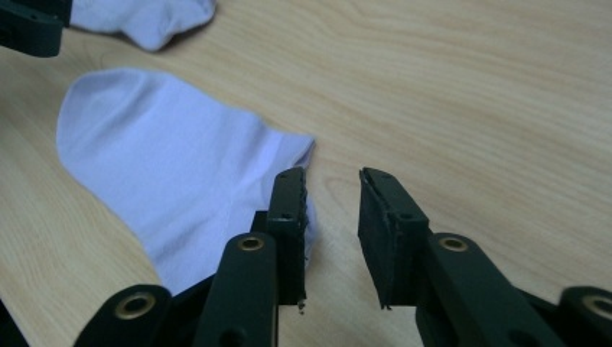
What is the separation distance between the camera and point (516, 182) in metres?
0.137

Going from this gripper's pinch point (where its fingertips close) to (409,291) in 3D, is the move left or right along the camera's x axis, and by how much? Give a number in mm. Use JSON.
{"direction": "right", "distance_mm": 17}

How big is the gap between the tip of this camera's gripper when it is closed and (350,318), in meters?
0.050

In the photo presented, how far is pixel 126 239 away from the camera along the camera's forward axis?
0.148 metres

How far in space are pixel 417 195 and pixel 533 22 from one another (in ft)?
0.455

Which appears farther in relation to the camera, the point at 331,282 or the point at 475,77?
the point at 475,77

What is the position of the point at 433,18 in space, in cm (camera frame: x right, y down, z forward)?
(8.2, -9.8, 19.8)

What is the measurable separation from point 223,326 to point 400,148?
0.413 feet

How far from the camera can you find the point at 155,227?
147mm

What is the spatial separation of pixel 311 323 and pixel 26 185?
17.4 cm

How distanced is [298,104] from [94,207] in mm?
119

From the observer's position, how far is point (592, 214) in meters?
0.126

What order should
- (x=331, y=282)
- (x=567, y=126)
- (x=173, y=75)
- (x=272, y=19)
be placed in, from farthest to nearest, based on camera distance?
1. (x=272, y=19)
2. (x=173, y=75)
3. (x=567, y=126)
4. (x=331, y=282)

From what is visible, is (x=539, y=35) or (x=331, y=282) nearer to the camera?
(x=331, y=282)

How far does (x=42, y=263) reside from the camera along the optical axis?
0.148 metres

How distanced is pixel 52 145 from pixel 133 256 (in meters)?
0.101

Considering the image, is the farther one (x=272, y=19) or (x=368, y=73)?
(x=272, y=19)

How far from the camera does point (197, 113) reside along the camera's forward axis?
18.1 cm

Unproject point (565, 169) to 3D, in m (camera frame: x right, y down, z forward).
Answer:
(0.114, -0.001, 0.137)

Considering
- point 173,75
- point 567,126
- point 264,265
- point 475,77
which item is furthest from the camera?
point 173,75

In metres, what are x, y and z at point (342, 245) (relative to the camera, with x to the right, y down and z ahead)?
(0.016, 0.030, 0.133)

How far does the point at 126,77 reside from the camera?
0.642 feet

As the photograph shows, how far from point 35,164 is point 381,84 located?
205mm

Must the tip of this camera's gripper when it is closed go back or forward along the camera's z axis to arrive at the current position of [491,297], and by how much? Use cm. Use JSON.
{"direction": "back", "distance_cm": 5.9}

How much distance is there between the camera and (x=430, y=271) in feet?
0.219

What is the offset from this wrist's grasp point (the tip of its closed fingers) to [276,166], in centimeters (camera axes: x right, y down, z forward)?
(-2.3, -1.0, 4.0)

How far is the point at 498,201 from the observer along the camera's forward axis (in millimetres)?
134
